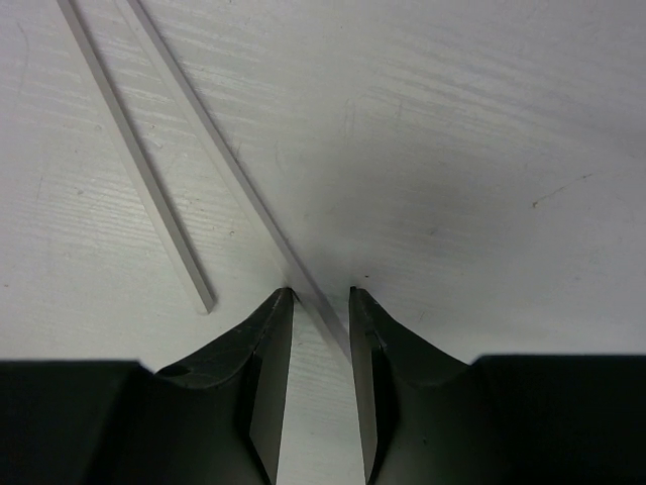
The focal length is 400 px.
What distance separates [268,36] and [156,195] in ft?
0.204

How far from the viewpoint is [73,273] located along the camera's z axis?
0.146m

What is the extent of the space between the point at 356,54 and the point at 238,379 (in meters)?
0.096

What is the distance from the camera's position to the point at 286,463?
0.615ft

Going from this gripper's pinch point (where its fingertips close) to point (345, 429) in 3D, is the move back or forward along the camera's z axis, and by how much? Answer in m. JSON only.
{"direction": "forward", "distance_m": 0.029}

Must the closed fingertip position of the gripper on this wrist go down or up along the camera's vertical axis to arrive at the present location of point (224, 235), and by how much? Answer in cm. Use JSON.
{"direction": "up", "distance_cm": 2.3}

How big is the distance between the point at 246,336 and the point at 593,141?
0.123 m

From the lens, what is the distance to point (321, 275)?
146 mm

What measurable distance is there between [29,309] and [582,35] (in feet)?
0.693

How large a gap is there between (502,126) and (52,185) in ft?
0.487

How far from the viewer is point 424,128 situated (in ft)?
0.409

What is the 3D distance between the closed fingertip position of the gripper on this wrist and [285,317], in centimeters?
3.0

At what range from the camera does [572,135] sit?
0.126m

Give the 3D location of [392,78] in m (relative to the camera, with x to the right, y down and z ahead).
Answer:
(0.022, -0.049, 0.119)

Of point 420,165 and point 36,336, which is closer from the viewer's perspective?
point 420,165

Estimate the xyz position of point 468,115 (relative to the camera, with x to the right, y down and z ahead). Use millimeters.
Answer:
(47, -39, 123)

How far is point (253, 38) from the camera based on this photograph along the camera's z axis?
0.114 m

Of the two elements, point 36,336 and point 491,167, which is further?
point 36,336

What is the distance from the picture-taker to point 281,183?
13.2 centimetres

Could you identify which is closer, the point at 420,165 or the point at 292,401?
the point at 420,165

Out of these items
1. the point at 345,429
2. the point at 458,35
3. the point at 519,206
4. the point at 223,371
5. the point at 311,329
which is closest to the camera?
the point at 223,371

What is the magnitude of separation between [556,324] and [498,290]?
0.031 m

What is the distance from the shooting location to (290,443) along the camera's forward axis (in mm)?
182

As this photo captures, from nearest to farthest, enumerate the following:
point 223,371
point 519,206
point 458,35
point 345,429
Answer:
point 223,371 → point 458,35 → point 519,206 → point 345,429

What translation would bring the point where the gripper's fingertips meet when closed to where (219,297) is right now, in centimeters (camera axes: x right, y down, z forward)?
(-3.8, 0.1, 0.1)

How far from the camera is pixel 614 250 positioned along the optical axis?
14.2 cm

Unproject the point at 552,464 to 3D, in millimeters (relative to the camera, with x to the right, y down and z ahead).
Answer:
(17, 16, 28)
